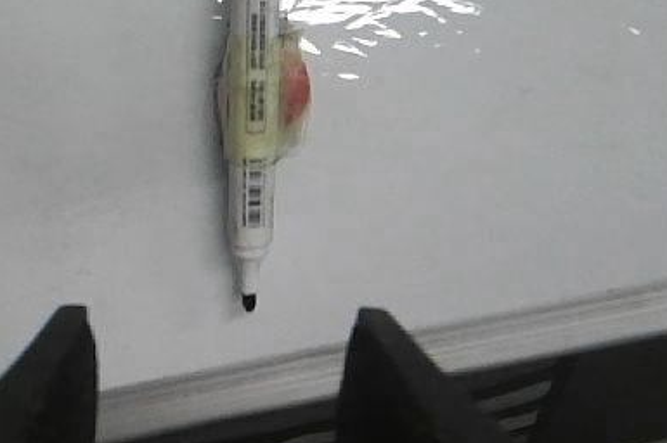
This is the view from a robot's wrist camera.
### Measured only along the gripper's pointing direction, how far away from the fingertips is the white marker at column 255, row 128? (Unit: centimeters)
14.6 cm

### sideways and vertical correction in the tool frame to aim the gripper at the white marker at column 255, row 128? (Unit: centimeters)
1.3 cm right; 2.1 cm down

